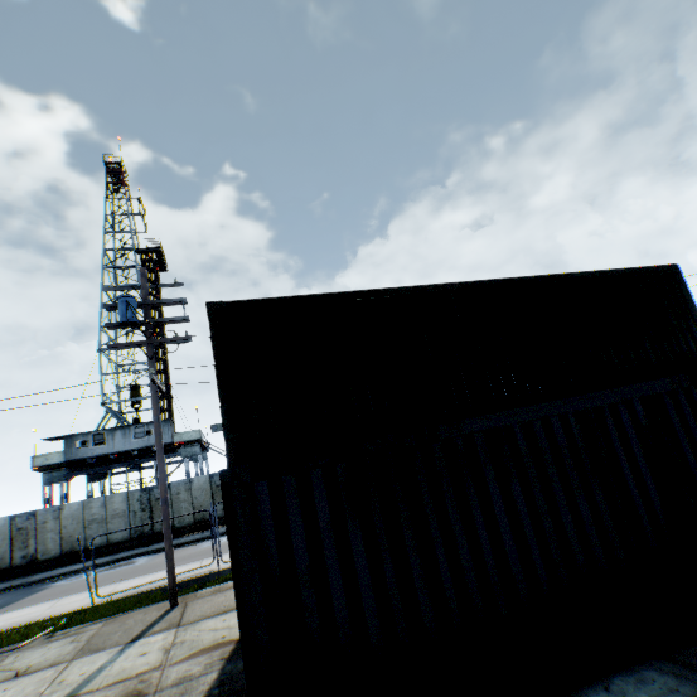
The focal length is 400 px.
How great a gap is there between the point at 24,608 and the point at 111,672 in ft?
34.7

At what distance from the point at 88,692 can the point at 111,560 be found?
18.1 m

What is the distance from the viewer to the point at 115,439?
29.1 metres

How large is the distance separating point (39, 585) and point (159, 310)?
935 inches

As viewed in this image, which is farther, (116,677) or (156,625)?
(156,625)

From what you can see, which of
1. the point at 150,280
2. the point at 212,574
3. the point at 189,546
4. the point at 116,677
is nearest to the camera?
the point at 116,677

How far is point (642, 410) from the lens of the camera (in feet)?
19.0

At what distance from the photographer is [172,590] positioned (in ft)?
34.9

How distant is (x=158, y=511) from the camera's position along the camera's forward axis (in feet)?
83.4

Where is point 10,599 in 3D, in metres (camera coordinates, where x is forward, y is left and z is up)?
(17.64, 14.83, -11.02)

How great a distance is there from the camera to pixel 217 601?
1016cm

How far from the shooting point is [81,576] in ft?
64.4

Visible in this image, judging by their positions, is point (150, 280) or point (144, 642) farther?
point (150, 280)

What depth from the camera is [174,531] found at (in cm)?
2530

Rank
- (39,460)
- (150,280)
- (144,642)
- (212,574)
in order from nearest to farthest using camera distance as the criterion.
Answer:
1. (144,642)
2. (212,574)
3. (39,460)
4. (150,280)

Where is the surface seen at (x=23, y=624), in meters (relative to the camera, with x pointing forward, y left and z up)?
(12.00, 9.72, -8.26)

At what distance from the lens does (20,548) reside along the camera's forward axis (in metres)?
23.1

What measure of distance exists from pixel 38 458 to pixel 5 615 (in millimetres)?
16893

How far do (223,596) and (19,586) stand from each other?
17.5 metres

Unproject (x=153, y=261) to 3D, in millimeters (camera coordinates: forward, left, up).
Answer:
(38884, 18751, 8418)

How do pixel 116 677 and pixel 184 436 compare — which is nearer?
pixel 116 677

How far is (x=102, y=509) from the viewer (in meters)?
24.7

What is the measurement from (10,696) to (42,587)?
1512cm
